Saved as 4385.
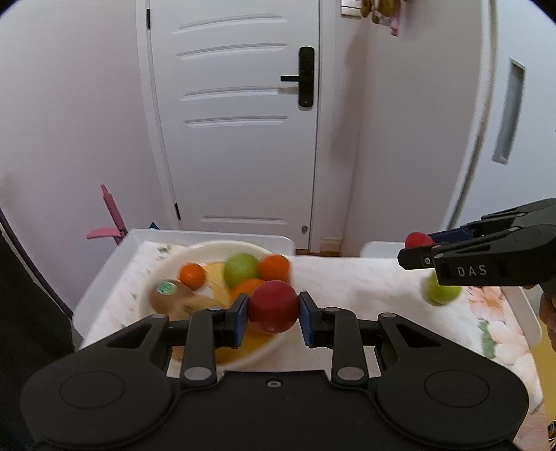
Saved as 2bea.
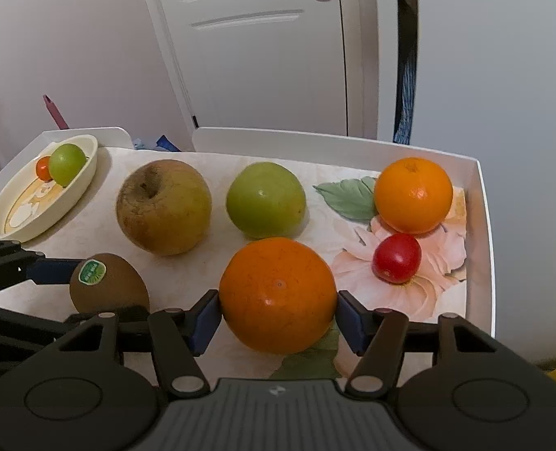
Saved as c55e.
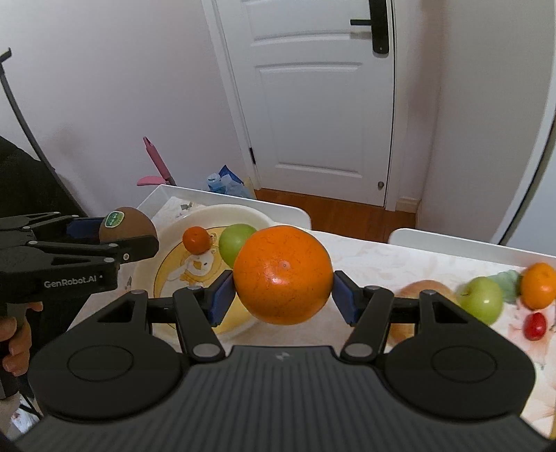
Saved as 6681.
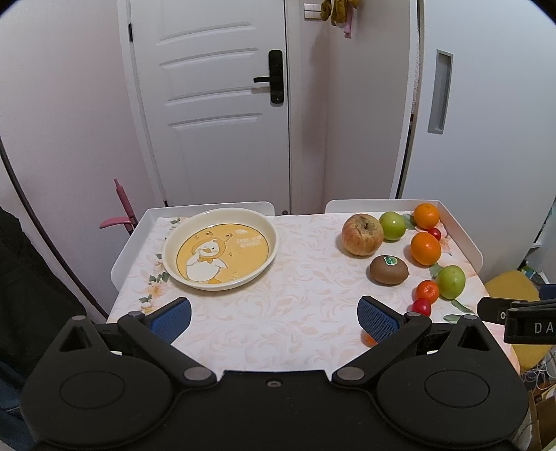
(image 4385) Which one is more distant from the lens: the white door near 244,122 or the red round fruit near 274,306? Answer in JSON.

{"answer": "white door"}

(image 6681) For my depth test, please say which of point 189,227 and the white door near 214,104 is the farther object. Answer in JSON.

{"answer": "white door near 214,104"}

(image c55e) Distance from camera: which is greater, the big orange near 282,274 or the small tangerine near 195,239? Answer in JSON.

{"answer": "small tangerine"}

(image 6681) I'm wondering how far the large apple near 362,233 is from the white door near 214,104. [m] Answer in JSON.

{"answer_m": 1.077}

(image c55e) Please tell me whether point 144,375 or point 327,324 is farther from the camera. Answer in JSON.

{"answer": "point 327,324"}

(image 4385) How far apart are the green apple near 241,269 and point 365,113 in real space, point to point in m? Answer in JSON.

{"answer_m": 0.914}

